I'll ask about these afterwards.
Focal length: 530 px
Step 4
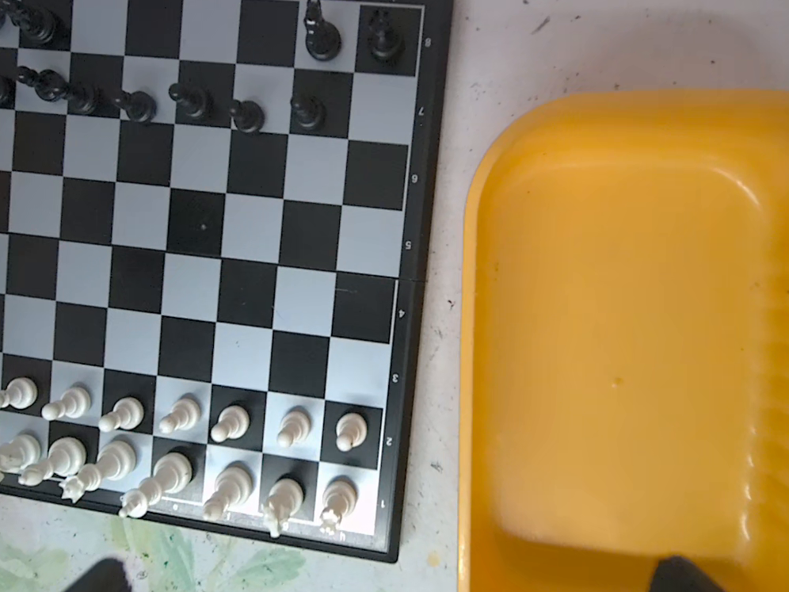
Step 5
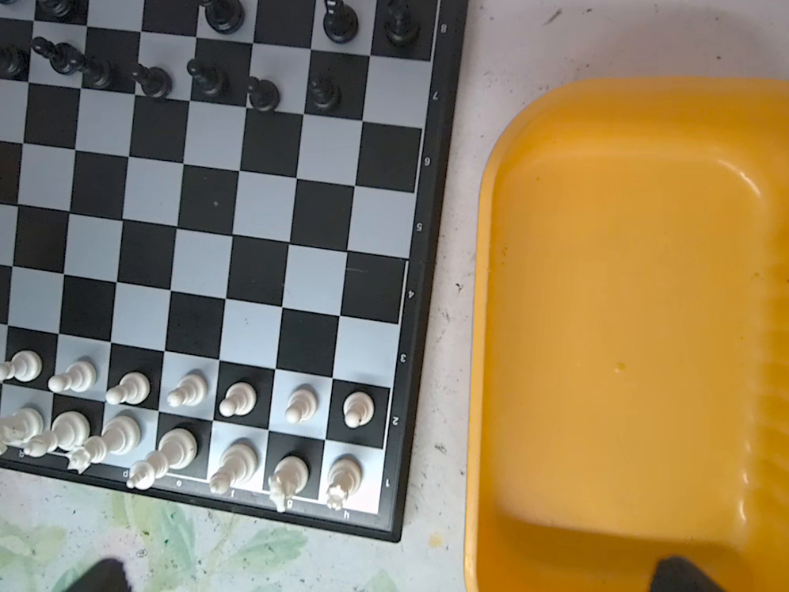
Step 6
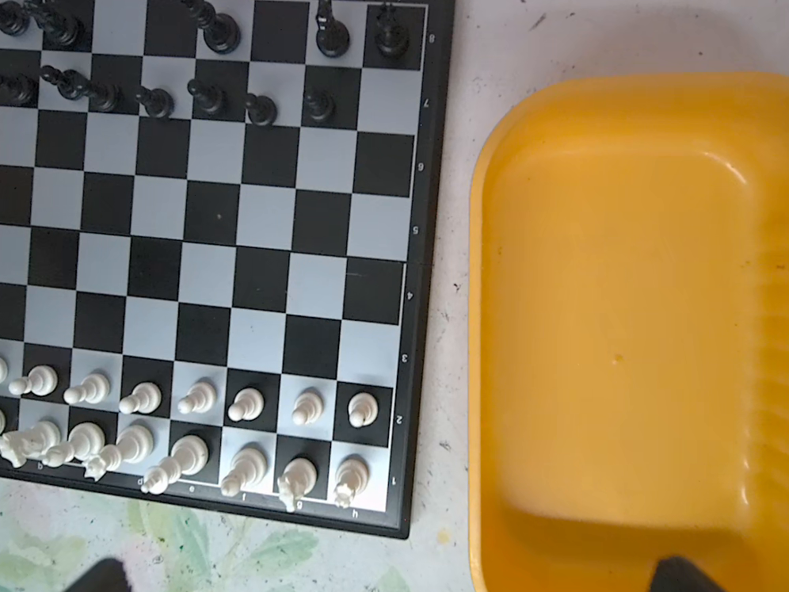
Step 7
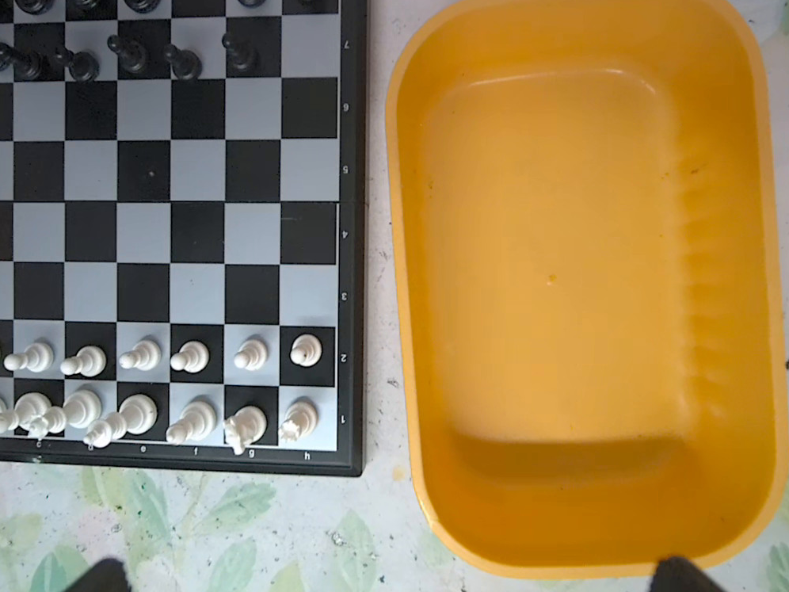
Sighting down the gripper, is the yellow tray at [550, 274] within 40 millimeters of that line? No
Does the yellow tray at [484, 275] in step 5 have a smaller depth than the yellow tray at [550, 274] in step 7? Yes
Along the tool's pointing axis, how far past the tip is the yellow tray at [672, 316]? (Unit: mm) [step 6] 184
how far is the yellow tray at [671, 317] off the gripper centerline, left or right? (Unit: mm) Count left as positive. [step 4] -147
